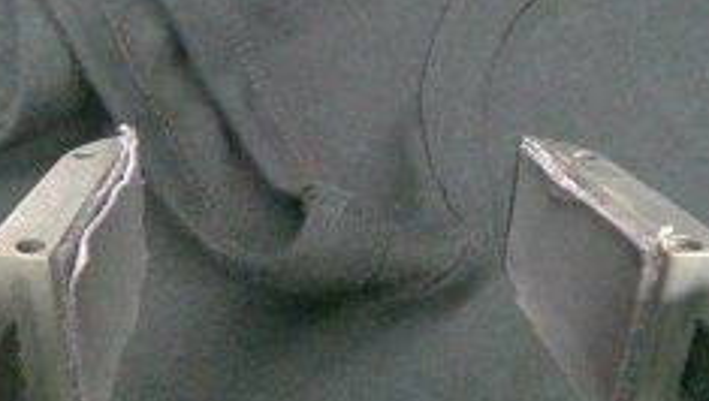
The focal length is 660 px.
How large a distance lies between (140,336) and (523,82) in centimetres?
11.8

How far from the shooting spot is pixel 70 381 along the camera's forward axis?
74 mm

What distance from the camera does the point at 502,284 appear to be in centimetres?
16.3

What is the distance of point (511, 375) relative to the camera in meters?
0.157

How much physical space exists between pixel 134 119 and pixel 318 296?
0.063 metres

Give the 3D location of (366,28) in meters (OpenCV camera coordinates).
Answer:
(0.003, -0.046, 0.176)

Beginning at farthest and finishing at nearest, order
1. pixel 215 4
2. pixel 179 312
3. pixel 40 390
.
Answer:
pixel 215 4
pixel 179 312
pixel 40 390

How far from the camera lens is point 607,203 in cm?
8.7

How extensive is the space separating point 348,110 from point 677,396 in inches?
4.20

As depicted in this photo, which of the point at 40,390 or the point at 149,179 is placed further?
the point at 149,179

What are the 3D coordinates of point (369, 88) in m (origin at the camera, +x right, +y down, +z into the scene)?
(0.003, -0.029, 0.172)

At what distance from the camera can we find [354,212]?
0.161m

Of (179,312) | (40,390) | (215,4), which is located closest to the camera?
(40,390)

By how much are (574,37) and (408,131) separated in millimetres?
56

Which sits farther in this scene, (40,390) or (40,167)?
(40,167)

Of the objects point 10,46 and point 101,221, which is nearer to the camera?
point 101,221

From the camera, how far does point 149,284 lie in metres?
0.149

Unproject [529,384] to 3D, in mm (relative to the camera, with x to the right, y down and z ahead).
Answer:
(40, 43, 157)

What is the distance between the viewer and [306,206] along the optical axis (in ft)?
0.521

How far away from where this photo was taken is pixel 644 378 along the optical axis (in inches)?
3.19

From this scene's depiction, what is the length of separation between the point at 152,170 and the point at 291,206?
0.115ft

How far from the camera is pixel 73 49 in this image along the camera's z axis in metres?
0.160
